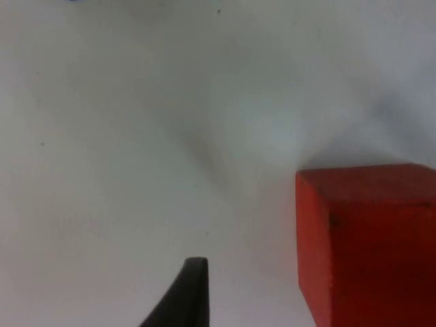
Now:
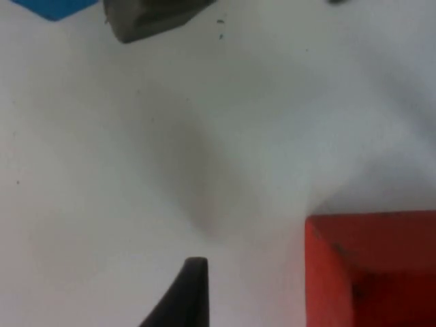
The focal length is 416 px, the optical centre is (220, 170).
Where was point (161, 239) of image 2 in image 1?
[169, 195]
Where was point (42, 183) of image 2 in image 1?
[65, 147]
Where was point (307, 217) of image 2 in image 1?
[297, 171]
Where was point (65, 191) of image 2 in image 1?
[85, 153]
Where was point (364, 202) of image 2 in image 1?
[347, 159]
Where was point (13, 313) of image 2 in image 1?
[42, 262]
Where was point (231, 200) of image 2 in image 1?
[230, 160]
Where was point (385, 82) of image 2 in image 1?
[365, 52]
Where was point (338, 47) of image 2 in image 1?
[322, 21]
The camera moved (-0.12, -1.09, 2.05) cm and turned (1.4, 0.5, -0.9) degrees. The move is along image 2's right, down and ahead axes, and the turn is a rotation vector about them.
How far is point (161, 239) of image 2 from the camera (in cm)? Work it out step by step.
In image 1: (169, 195)
Lens distortion: small
Without the rotation = (169, 195) rotated by (-1.4, -0.5, 0.9) degrees = (165, 204)
Disparity in y = 204 - 239 = -35 px
Pixels from centre = 204 - 170 = 34 px
Depth = (focal length · move down - pixels from centre · move ahead) / disparity = (416 · (-1.09) - 34 · 2.05) / (-35) = (-453.44 - 69.7) / (-35) = -523.14 / (-35) = 14.9 cm
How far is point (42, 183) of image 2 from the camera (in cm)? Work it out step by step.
In image 1: (65, 147)
Lens distortion: small
Without the rotation = (65, 147) rotated by (-1.4, -0.5, 0.9) degrees = (61, 155)
Disparity in y = 155 - 183 = -28 px
Pixels from centre = 155 - 170 = -15 px
Depth = (focal length · move down - pixels from centre · move ahead) / disparity = (416 · (-1.09) - (-15) · 2.05) / (-28) = (-453.44 - (-30.75)) / (-28) = -422.69 / (-28) = 15.1 cm
